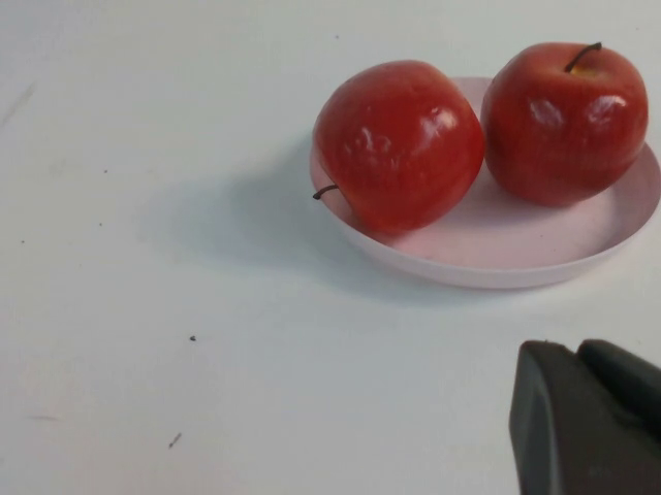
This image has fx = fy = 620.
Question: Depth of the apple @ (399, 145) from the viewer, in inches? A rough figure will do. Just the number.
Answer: 10

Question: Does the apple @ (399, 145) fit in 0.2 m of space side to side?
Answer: Yes.

